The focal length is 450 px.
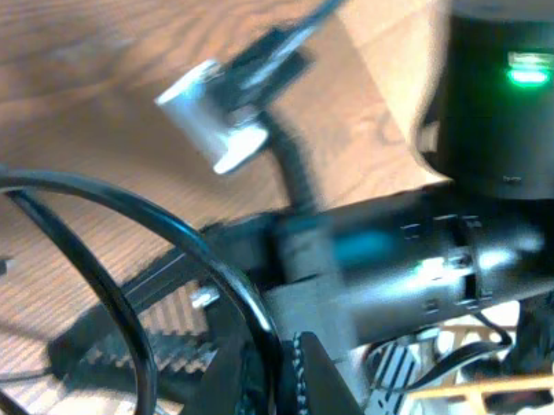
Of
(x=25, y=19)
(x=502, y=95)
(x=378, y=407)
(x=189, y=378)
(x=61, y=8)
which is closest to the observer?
(x=502, y=95)

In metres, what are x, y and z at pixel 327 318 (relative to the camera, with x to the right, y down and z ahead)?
(0.016, 0.035, 0.143)

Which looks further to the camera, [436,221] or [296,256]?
[436,221]

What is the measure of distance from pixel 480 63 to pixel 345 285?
0.082 metres

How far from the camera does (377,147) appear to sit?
72.4 centimetres

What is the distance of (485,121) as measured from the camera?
13.5cm

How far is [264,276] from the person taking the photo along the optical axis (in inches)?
5.78

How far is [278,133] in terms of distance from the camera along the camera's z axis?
0.166 m

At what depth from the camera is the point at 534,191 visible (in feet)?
0.466

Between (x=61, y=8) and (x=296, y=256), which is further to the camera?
(x=61, y=8)

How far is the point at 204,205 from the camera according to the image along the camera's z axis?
42.3 cm

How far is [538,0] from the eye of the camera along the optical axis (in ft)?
0.428

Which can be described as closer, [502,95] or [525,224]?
[502,95]

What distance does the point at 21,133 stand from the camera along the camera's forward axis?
317 millimetres

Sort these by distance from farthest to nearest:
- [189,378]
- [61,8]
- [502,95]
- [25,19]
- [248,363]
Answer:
[61,8] > [25,19] > [189,378] > [502,95] > [248,363]

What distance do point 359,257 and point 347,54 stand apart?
65.5 centimetres

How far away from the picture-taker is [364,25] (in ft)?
2.466

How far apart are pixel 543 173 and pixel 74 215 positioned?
0.301 m

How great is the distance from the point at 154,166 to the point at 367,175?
0.371m

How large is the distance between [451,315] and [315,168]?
16.41 inches

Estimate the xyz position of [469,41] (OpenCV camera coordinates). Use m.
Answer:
(0.056, -0.048, 0.128)

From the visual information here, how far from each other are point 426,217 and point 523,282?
0.044m

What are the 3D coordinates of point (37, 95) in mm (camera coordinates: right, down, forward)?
(-181, -85, 334)
